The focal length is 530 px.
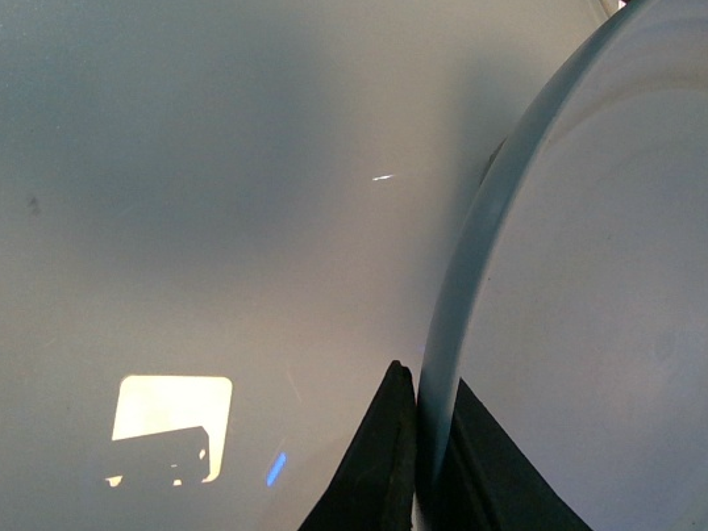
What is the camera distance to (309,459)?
1.266 feet

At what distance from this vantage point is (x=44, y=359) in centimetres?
29.7

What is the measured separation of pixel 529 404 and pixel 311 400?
0.917ft

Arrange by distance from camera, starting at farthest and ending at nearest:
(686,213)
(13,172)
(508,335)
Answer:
(13,172) → (686,213) → (508,335)

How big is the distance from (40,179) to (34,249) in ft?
0.128

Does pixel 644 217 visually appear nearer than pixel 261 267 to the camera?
Yes

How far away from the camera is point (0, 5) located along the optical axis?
0.290m

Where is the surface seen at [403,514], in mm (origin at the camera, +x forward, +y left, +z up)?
(66, -6, -32)

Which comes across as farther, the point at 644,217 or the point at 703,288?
the point at 703,288

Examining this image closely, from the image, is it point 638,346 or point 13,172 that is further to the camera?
point 13,172

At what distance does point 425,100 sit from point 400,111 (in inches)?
1.15

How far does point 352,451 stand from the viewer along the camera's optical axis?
7.5 centimetres

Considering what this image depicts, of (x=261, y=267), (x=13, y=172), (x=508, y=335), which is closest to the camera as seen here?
(x=508, y=335)

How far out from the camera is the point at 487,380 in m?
0.121

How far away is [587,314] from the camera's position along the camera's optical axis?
0.130 meters

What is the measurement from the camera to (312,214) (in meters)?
0.391

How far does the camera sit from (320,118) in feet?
1.298

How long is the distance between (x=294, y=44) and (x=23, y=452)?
31.3 centimetres

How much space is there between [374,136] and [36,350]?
0.902 feet

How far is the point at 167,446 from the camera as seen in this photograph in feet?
1.088

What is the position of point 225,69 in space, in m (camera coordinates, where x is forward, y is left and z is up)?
(0.358, 0.087, 0.133)

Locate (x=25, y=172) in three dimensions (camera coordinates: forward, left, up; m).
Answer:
(0.293, 0.181, 0.051)

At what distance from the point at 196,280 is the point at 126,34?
15.7cm
